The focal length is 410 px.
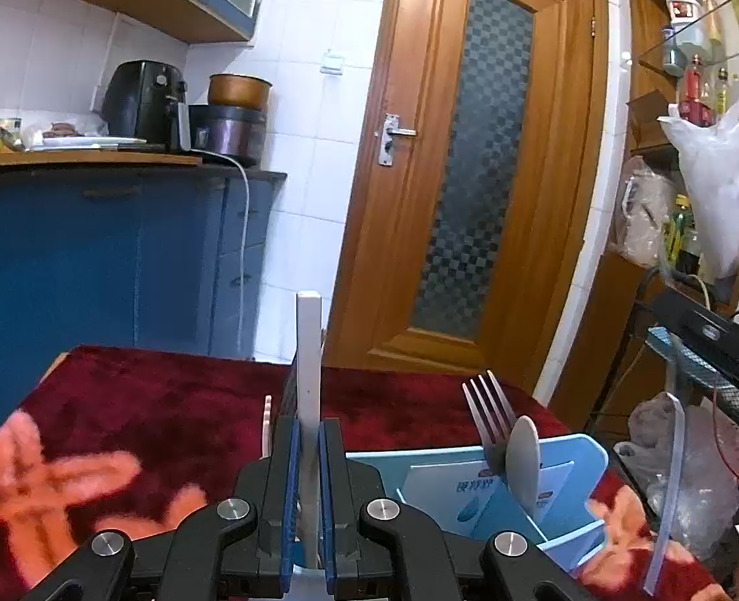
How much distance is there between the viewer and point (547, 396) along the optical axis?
1.436 metres

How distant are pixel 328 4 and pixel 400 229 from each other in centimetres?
92.3

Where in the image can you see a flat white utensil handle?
(309,360)

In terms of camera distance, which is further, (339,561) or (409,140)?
(409,140)

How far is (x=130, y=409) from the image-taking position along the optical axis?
0.288m

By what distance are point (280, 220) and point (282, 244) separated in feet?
0.302

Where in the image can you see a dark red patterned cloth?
[111, 439]

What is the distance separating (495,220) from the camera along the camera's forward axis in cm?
136.2

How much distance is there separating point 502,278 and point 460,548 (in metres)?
1.423

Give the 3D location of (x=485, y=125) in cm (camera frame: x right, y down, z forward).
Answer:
(41.1, -59.6, 127.5)

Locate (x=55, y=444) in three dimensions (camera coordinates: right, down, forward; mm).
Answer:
(-225, 104, 217)

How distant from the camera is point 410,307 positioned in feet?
4.754

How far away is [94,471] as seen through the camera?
0.694 feet

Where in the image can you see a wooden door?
[474, 162]

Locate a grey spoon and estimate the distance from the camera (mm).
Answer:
(523,465), 171 mm

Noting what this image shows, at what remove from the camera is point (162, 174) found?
0.769 meters

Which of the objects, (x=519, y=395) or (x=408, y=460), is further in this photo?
(x=519, y=395)

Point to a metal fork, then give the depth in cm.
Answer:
[487,409], 18.9 cm

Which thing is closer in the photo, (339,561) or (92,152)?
(339,561)

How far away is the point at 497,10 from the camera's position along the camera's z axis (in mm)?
1147

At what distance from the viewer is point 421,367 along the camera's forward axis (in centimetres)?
149.2

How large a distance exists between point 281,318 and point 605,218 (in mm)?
1307

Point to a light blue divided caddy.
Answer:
(540,498)
